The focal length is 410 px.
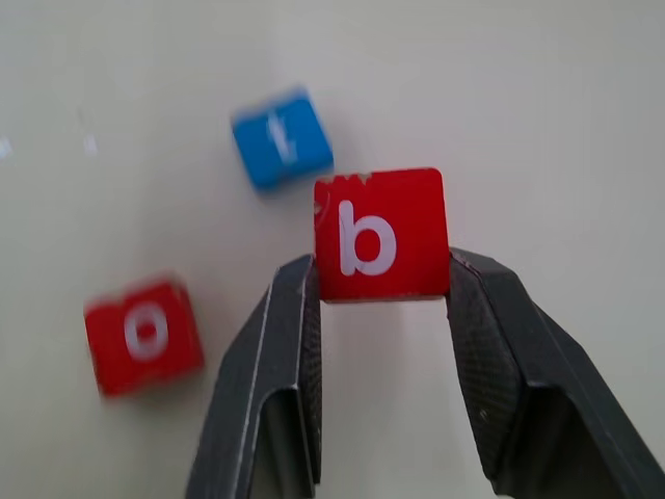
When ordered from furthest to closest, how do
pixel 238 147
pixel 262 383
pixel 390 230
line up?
pixel 238 147 > pixel 390 230 > pixel 262 383

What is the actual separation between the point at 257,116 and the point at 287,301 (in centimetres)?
9.0

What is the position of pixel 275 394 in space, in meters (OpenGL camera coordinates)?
(-0.008, -0.022, -0.061)

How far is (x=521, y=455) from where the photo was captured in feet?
0.212

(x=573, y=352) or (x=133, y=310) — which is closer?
(x=573, y=352)

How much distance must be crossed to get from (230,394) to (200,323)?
0.237 ft

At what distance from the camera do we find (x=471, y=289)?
0.261 ft

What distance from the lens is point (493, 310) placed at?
69 mm

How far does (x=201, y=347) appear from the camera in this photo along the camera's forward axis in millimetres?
125

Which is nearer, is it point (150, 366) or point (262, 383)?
point (262, 383)

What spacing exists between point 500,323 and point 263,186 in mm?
96

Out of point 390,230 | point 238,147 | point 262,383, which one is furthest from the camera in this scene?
point 238,147

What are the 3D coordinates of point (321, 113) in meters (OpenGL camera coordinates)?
(-0.002, 0.051, -0.154)

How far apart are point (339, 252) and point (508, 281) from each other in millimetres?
40

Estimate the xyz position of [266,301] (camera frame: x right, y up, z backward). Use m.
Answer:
(-0.011, -0.010, -0.076)

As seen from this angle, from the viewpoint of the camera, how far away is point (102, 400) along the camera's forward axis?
4.85 inches

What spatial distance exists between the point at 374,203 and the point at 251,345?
0.163ft

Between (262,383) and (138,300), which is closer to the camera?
(262,383)

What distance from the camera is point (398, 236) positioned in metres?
0.099

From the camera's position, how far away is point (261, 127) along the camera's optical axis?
0.469 ft

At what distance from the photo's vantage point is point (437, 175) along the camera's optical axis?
0.326 ft

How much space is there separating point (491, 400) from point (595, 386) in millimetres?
16

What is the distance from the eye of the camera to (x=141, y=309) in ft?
0.413
